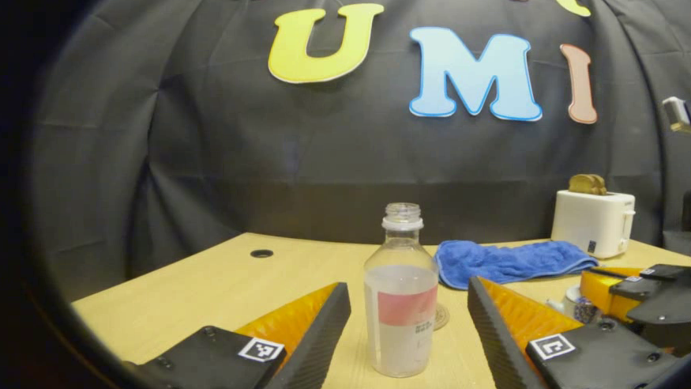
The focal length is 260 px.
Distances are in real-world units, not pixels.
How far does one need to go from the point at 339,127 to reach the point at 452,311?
0.53m

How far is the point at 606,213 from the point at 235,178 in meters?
1.02

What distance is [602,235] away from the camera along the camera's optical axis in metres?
0.38

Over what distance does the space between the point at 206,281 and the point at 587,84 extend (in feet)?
3.93

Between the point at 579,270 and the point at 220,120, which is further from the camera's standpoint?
the point at 220,120

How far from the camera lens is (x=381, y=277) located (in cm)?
20.1

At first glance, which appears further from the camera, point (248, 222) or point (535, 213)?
point (248, 222)

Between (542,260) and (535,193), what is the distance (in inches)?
9.45

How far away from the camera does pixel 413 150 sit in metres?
0.58

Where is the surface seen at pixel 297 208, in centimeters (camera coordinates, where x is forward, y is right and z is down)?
(67.2, -13.1, 4.3)

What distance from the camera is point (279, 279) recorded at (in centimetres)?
53.3

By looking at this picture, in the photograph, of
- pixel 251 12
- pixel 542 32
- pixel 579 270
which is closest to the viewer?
pixel 579 270

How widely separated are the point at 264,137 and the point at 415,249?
1.907 feet

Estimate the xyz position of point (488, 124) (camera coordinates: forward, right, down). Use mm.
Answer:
(533, 351, -198)

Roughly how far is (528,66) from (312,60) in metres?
0.61

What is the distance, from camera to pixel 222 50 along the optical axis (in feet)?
2.18

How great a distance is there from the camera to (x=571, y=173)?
495 millimetres

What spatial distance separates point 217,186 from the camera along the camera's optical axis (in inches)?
28.46

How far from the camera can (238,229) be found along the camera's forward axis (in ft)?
2.40

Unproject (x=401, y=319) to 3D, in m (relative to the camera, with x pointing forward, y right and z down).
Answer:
(0.199, 0.043, 0.128)

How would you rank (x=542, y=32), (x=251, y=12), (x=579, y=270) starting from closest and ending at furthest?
(x=579, y=270) → (x=542, y=32) → (x=251, y=12)

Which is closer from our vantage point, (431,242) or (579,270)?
(579,270)

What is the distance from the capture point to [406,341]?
0.20 m
